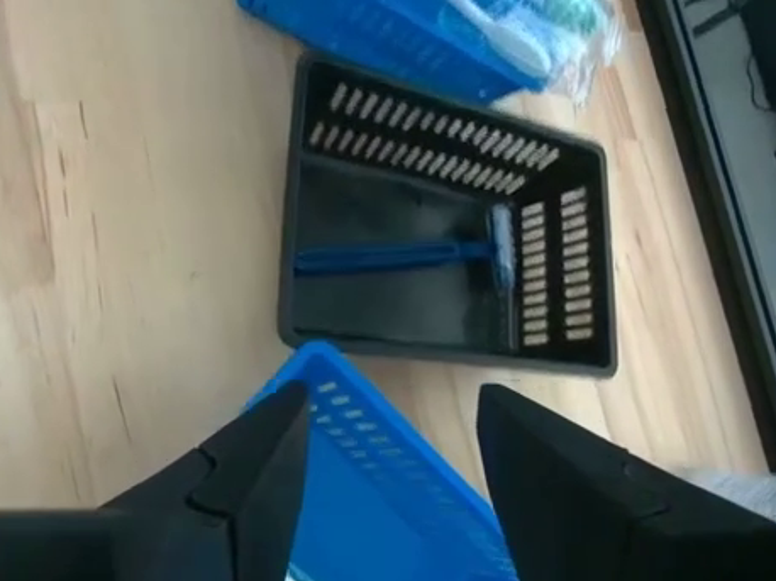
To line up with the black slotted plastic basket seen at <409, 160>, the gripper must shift right.
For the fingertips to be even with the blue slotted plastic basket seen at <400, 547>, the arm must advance nine centimetres.
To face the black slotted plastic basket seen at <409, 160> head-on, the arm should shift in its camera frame up.
